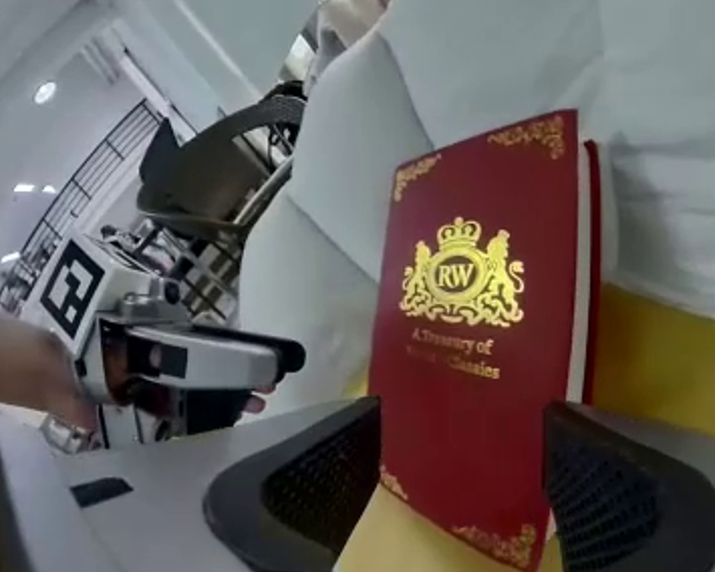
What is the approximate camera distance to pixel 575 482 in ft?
0.20

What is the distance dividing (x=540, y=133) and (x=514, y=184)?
3.5cm

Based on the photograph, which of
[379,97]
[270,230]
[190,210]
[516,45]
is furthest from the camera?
[190,210]

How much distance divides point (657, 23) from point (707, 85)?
4.2cm

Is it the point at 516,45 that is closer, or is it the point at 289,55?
the point at 516,45

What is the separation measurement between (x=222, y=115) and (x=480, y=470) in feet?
8.90

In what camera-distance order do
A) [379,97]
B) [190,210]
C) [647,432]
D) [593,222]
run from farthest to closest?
[190,210] → [379,97] → [593,222] → [647,432]

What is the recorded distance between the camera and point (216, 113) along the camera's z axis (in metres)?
2.29

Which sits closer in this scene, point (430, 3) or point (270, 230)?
point (430, 3)

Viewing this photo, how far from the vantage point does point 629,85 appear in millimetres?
97

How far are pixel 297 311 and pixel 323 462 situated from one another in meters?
0.33

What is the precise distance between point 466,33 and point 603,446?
0.886 feet

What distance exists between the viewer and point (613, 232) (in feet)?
0.51

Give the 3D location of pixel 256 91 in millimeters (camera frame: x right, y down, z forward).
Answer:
(-741, -1256, 1858)

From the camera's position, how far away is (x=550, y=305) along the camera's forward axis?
13.3 centimetres

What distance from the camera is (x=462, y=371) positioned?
0.594 feet

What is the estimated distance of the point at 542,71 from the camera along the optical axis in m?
0.14

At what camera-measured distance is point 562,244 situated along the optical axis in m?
0.13

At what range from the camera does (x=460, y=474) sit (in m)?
0.18

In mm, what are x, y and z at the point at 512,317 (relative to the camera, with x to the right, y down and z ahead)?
(84, 19, 152)

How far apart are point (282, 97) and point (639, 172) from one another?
103.2cm

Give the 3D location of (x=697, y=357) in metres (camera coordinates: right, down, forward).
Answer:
(0.229, 0.061, 0.126)

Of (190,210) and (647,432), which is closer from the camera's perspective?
(647,432)
